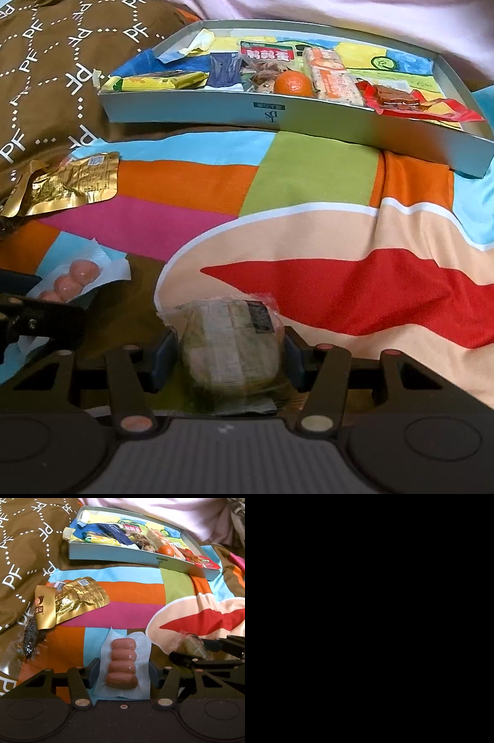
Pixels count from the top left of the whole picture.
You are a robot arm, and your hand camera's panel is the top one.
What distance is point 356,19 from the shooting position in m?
0.311

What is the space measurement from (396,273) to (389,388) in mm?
106

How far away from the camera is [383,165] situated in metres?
0.204

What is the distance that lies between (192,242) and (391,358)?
145mm

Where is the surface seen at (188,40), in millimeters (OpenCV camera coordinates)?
(-77, -290, 356)

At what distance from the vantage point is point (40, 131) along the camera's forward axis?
24.3cm

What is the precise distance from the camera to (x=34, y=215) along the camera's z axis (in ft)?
0.697

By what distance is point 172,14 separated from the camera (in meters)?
0.330

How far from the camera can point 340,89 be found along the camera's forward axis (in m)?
0.213

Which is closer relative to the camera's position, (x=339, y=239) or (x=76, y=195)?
(x=339, y=239)

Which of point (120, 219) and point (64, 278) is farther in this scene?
point (120, 219)

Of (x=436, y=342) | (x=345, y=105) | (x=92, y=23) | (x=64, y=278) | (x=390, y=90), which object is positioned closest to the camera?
(x=436, y=342)

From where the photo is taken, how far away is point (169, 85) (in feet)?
0.741

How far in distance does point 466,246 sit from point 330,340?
113mm

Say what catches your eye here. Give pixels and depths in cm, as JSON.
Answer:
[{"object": "grey tray", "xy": [183, 115], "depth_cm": 24.1}, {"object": "soft wrapped cake", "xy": [231, 345], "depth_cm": 12.1}]

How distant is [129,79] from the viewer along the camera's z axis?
22.6 cm

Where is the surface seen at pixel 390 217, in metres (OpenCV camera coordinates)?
(0.089, -0.019, 0.178)

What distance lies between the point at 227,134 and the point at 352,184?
4.13 inches
